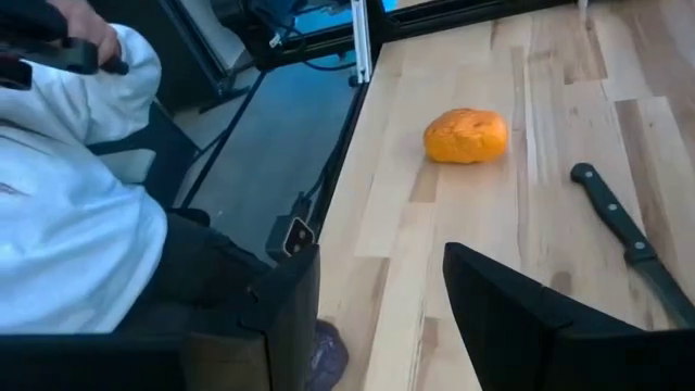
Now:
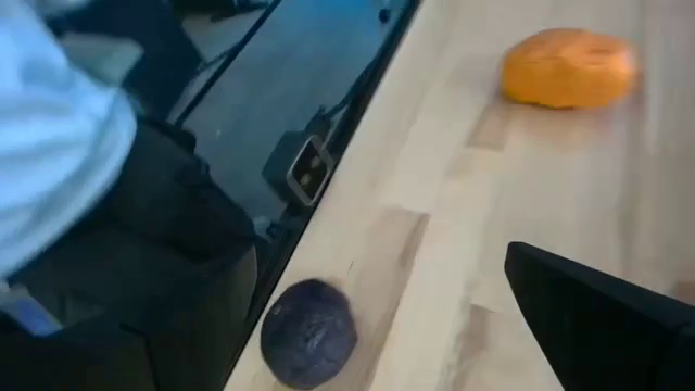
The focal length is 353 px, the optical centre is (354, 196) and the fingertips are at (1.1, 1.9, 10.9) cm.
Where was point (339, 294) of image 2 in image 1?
[330, 325]
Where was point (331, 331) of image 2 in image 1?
[327, 351]
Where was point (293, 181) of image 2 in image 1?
[287, 252]
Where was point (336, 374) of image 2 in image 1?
[337, 381]
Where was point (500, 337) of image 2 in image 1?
[446, 336]
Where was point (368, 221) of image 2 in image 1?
[347, 270]
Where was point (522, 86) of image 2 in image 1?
[440, 152]
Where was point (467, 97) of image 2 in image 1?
[405, 164]
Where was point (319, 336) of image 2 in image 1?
[319, 354]
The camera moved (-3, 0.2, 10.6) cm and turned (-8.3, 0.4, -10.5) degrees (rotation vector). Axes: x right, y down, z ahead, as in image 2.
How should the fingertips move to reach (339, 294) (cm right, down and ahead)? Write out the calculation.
Match in image 1: (330, 325)
Lens distortion: small
With the camera's turn undone = (330, 325) rotated by (8.3, -0.4, 10.5) degrees = (311, 264)
Shift in y = 264 - 294 = -30 px
Pixels from centre = 264 - 196 = 68 px
Depth = (focal length · move down - pixels from centre · move ahead) / shift = (353 · 0.2 - 68 · 10.6) / (-30) = (70.6 - 720.8) / (-30) = -650.2 / (-30) = 21.7 cm
Right of the camera = (x - centre x) · depth / focal length = (339 - 354) · 21.7 / 353 = -0.9 cm
Down from the camera = (y - centre y) · depth / focal length = (294 - 196) · 21.7 / 353 = 6.0 cm
From the fingertips = (right, down, depth) - fingertips = (-0.9, 6.0, 21.7) - (1.1, 1.9, 10.9) = (-2.0, 4.1, 10.8) cm
Between the fingers? no
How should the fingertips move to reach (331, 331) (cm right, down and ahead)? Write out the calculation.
Match in image 1: (327, 351)
Lens distortion: small
With the camera's turn undone = (327, 351) rotated by (8.3, -0.4, 10.5) degrees = (304, 286)
Shift in y = 286 - 331 = -45 px
Pixels from centre = 286 - 196 = 90 px
Depth = (focal length · move down - pixels from centre · move ahead) / shift = (353 · 0.2 - 90 · 10.6) / (-45) = (70.6 - 954) / (-45) = -883.4 / (-45) = 19.6 cm
Right of the camera = (x - centre x) · depth / focal length = (331 - 354) · 19.6 / 353 = -1.3 cm
Down from the camera = (y - centre y) · depth / focal length = (331 - 196) · 19.6 / 353 = 7.5 cm
From the fingertips = (right, down, depth) - fingertips = (-1.3, 7.5, 19.6) - (1.1, 1.9, 10.9) = (-2.4, 5.6, 8.7) cm
Between the fingers? no
